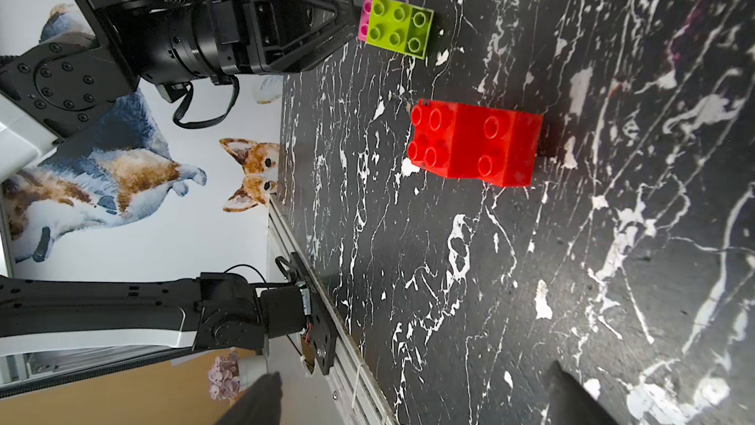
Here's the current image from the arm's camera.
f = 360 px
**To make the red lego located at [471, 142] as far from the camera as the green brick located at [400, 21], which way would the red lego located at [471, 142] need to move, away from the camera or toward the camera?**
Away from the camera

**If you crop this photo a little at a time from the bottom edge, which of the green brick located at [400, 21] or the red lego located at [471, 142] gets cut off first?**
The red lego

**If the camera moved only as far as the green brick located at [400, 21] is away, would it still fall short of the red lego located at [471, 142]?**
No

